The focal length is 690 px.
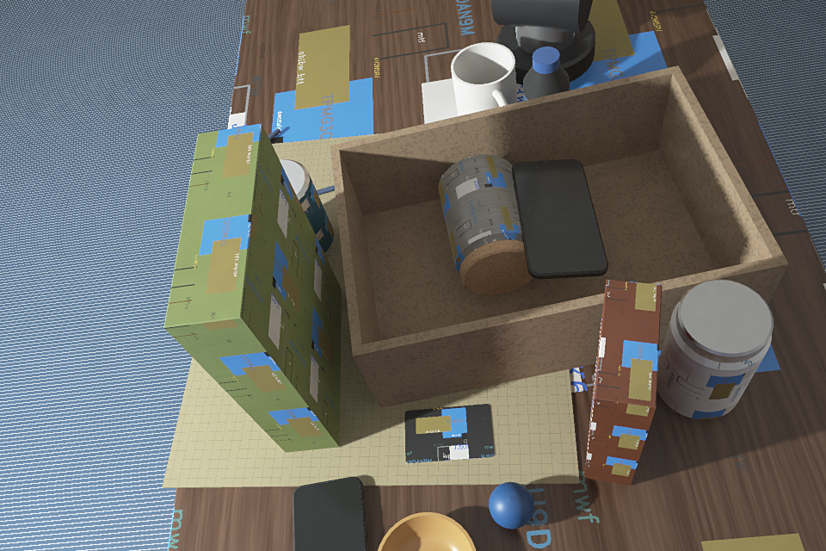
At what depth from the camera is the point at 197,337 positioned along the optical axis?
0.489 m

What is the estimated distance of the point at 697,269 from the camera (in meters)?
0.726

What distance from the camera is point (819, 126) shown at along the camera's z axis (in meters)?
1.667

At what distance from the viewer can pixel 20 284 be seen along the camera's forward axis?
1823mm

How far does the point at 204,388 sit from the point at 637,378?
472 mm

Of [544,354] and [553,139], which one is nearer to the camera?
[544,354]

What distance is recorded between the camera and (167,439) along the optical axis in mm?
1505

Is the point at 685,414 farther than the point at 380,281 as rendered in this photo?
No

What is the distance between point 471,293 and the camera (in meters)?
0.757

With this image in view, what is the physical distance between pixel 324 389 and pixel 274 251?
164 mm

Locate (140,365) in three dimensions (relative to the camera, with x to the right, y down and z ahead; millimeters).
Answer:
(-640, 211, 1621)

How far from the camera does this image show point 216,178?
0.546m

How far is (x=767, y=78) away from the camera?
1.777 m

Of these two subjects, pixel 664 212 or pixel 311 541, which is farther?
pixel 664 212

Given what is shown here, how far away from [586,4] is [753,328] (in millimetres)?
486

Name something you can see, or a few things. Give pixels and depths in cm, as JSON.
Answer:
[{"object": "card", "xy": [448, 433], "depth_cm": 67.7}, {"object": "jar", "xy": [713, 348], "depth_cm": 54.2}]

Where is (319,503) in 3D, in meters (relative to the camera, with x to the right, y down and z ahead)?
(-0.088, 0.216, 0.653)

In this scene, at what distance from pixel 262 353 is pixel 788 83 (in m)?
1.727
